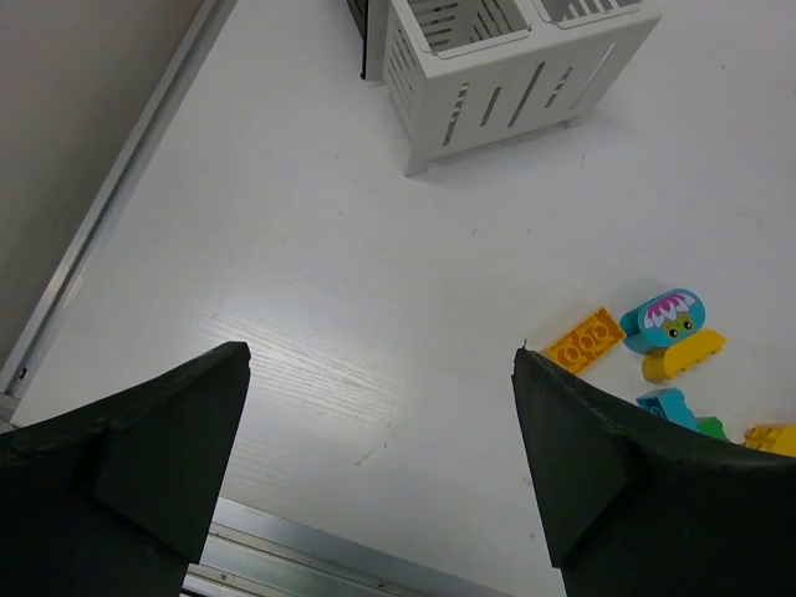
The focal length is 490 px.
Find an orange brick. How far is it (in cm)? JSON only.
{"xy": [585, 341], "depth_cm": 40.1}
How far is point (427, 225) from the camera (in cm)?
43.2
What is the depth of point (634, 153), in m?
0.471
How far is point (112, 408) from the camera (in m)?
0.093
